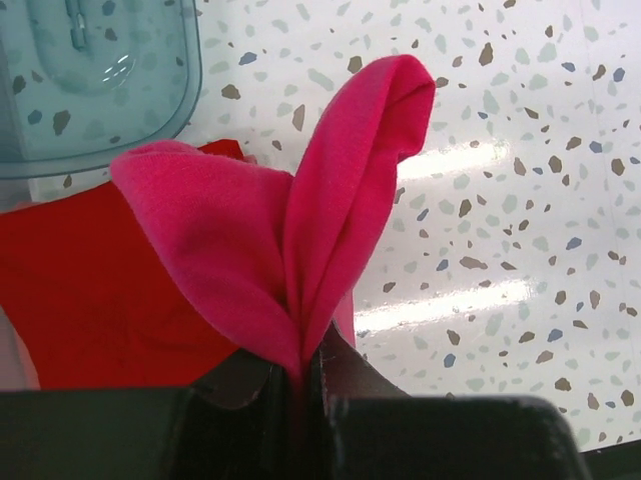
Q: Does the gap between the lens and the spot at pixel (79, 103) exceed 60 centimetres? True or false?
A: false
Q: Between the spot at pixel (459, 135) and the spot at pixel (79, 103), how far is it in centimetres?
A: Roughly 39.0 centimetres in a straight line.
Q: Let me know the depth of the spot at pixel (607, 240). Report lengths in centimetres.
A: That's 42.5 centimetres.
